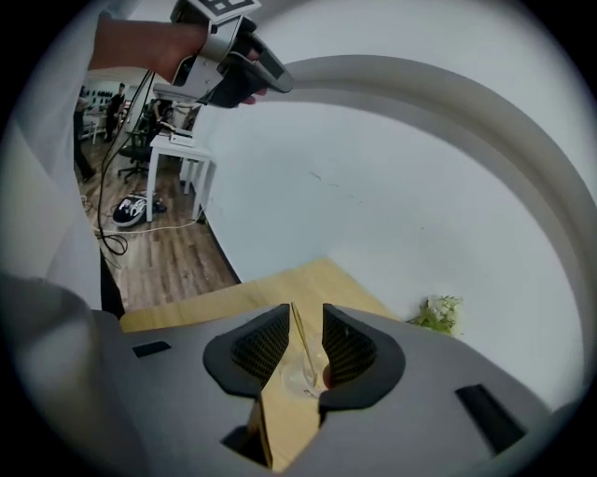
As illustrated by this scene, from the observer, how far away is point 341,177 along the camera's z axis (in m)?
0.50

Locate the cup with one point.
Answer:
(300, 374)

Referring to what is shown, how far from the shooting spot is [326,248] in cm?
55.9

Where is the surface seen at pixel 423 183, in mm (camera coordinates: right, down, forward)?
(386, -164, 342)

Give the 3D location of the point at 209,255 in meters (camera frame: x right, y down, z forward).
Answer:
(-0.692, 0.148, 0.969)

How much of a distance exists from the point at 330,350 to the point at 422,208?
1.557 feet

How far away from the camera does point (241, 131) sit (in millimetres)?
894

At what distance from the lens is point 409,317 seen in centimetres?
37.6

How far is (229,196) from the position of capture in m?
0.98

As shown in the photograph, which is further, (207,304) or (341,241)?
(341,241)

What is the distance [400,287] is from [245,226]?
87.3 cm

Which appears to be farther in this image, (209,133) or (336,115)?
(209,133)

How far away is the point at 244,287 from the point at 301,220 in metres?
0.40

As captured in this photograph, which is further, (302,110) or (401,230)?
(302,110)

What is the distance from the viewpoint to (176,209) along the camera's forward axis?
3.745 ft

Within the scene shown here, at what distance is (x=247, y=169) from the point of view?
836 millimetres

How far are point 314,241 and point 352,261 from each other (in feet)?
0.57

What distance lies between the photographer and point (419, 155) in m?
0.34
